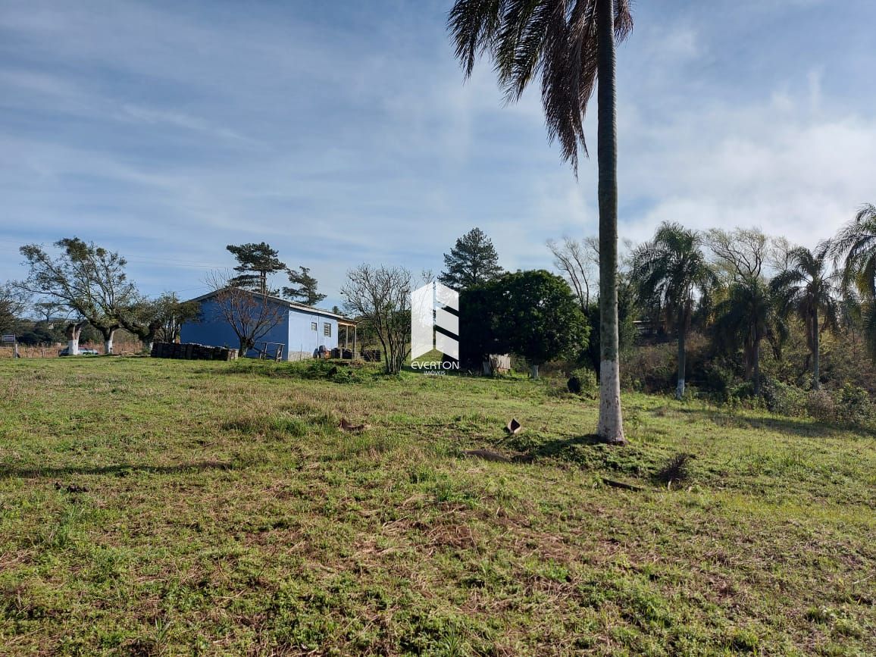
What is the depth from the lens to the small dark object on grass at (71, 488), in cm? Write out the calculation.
Edges: (54, 486), (88, 489)
Physical size parallel to the image plane ≈ 33.0 cm
Size in pixels = √((88 − 54)² + (489 − 486)²) = 34 px
Focal length ≈ 470 px
Depth = focal length × physical size / size in pixels = 470 × 33.0 / 34 = 456.2 cm
